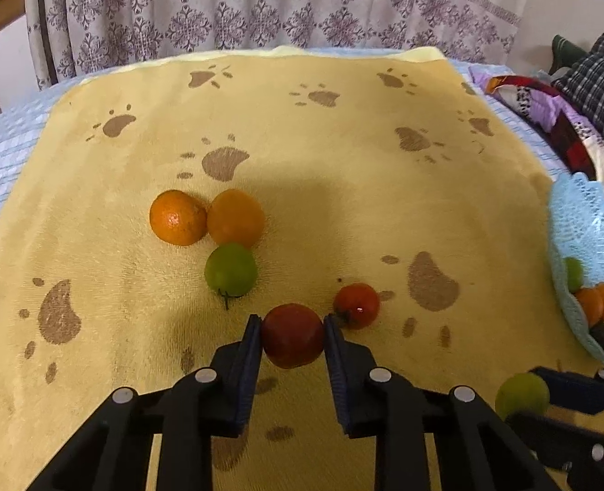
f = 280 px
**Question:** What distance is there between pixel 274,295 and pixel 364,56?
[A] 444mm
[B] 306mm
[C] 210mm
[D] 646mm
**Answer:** [A]

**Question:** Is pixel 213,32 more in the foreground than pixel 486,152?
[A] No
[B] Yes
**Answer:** [A]

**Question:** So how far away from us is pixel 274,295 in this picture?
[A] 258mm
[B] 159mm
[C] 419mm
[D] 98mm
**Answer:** [B]

